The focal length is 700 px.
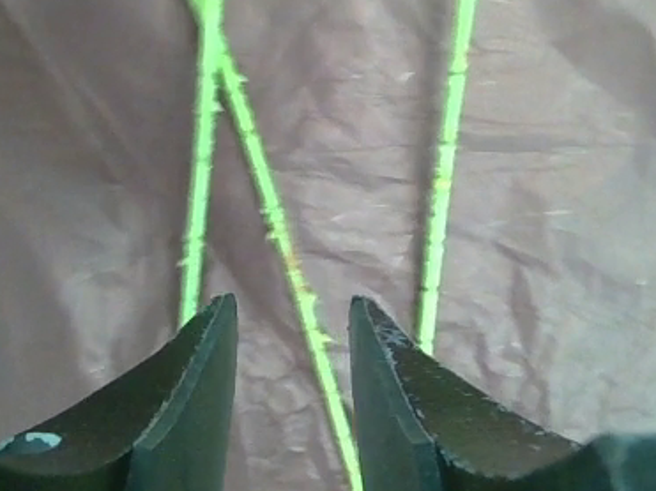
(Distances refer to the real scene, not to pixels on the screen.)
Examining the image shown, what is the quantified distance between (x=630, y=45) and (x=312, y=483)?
0.653 ft

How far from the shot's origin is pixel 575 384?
27.8cm

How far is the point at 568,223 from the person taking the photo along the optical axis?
25.3 cm

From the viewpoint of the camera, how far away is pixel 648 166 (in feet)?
0.82

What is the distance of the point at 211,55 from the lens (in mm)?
213

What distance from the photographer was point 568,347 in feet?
0.89

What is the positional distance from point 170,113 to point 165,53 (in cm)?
1.9

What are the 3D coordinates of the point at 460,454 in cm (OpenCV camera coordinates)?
(1.3, 2.0, 6.8)

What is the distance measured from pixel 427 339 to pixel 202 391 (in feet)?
0.56

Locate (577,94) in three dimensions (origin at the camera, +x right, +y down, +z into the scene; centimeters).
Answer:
(8.4, -5.1, 23.7)

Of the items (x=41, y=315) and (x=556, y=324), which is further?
(x=556, y=324)

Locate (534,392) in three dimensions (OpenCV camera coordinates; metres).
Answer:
(0.081, 0.058, 0.277)

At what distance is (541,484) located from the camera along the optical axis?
0.04m

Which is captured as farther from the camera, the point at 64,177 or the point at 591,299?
the point at 591,299

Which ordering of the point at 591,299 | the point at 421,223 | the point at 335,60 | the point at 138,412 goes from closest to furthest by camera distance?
the point at 138,412
the point at 335,60
the point at 421,223
the point at 591,299

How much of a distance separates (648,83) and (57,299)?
0.21m

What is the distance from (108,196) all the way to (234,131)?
0.154 ft

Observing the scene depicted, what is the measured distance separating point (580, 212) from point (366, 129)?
85 millimetres

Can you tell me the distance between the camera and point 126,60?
212 mm

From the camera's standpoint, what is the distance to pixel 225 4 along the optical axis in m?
0.21

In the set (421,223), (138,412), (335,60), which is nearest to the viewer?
(138,412)

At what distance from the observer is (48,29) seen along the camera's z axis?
20.5 centimetres

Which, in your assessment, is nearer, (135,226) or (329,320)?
(135,226)
